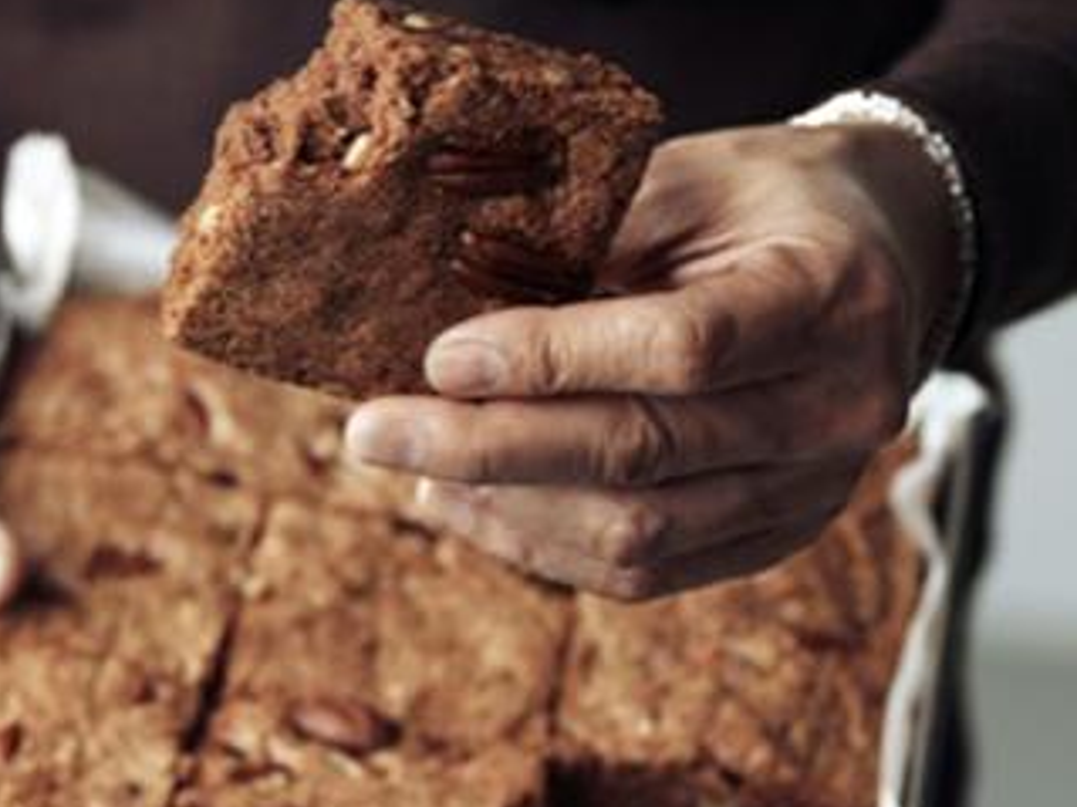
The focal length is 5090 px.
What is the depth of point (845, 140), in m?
1.256
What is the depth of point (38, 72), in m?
1.536
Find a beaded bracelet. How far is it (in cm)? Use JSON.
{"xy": [953, 190], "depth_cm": 128.0}
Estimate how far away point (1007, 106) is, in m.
1.315
